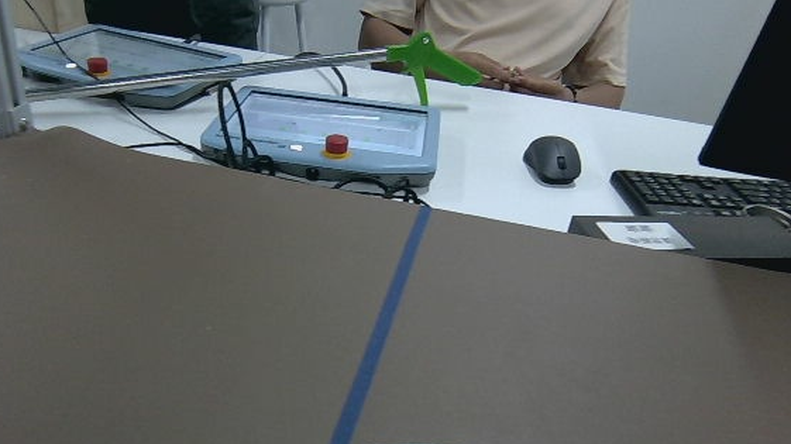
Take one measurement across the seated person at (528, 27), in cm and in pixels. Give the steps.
Real size ~ 56.3 cm
Edge pixels: (362, 21), (627, 31)
Size in pixels = sqrt((627 - 362)**2 + (31 - 21)**2) = 265 px
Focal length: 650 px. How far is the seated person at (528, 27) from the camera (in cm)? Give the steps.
Distance = focal length * real size / size in pixels = 650 * 56.3 / 265 = 138.1 cm
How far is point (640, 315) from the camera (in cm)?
46.0
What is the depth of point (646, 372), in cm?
40.8
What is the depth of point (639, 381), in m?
0.400
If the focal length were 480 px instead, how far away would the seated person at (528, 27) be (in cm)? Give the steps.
Distance = focal length * real size / size in pixels = 480 * 56.3 / 265 = 102.0 cm
